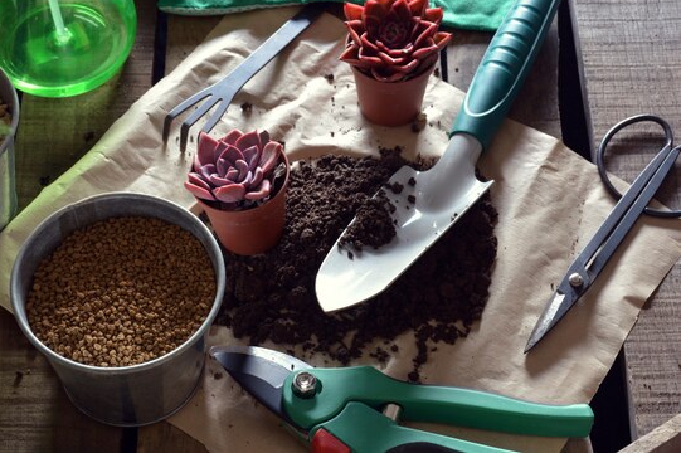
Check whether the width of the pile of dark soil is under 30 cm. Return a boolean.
True
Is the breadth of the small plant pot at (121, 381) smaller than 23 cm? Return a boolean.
True
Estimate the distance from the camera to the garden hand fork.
110.0 cm.
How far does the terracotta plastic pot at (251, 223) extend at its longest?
4.8 cm.
